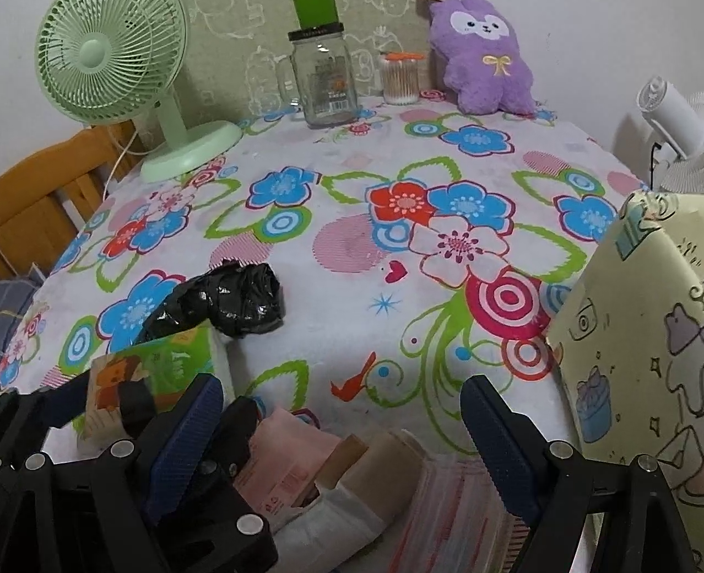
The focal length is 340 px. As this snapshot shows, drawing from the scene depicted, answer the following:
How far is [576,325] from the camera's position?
12.0 centimetres

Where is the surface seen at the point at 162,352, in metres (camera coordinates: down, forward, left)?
(0.030, 0.135, 0.086)

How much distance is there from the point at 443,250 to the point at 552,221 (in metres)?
0.097

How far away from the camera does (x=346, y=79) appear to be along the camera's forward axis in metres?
0.374

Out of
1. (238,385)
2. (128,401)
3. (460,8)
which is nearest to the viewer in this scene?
(128,401)

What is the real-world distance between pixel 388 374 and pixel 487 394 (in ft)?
0.244

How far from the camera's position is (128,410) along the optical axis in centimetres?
11.3

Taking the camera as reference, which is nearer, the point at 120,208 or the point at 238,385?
the point at 238,385

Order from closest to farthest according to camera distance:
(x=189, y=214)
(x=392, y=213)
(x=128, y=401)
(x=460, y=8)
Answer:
(x=128, y=401)
(x=392, y=213)
(x=189, y=214)
(x=460, y=8)

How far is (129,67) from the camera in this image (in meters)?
0.260

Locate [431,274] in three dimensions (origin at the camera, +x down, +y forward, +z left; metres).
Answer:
(-0.007, 0.208, -0.050)

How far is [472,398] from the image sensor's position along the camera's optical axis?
0.331 ft

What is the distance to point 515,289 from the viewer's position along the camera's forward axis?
7.45 inches

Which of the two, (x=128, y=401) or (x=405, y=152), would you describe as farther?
(x=405, y=152)

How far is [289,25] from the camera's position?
16.36 inches

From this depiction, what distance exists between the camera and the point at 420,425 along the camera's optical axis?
14.4 centimetres

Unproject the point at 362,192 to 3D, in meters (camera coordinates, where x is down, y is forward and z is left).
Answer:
(-0.081, 0.285, -0.009)

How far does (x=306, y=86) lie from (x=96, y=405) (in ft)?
1.339

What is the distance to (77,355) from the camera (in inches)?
7.96

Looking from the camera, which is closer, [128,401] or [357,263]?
[128,401]

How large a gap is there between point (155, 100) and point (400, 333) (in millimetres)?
394

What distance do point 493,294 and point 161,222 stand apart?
321 mm

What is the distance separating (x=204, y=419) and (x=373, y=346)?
0.342 feet
